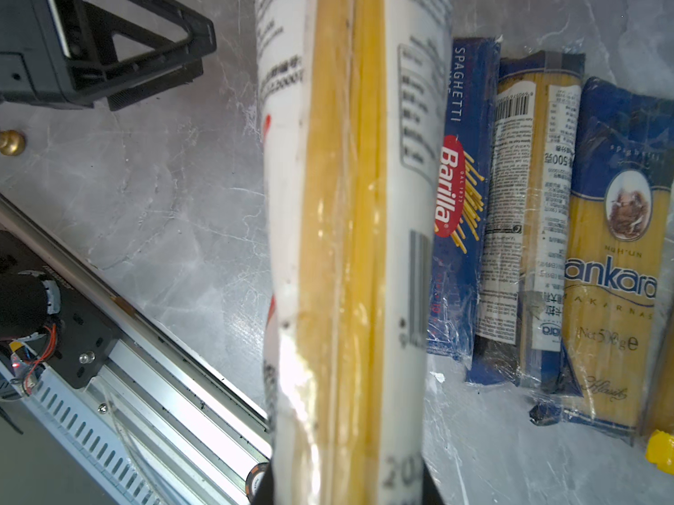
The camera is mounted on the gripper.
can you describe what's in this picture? several packs of spaghetti are on a grey marbled surface, including a barilla one and an ankara one, with another pack in a clear and white wrapper right up close to the camera. on the left there's a black plastic frame-like part and a small brass-coloured knob. the lower left has metal rails, a perforated strip and some wiring.
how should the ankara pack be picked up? grip it gently around the middle and keep it level, so the dry pasta doesn't snap and the plastic doesn't tear.
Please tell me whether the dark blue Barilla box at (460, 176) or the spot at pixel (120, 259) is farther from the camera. the spot at pixel (120, 259)
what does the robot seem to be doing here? it seems to be picking up or moving packs of spaghetti, with one held close to the camera.
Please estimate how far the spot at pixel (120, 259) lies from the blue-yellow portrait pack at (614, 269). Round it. 47 centimetres
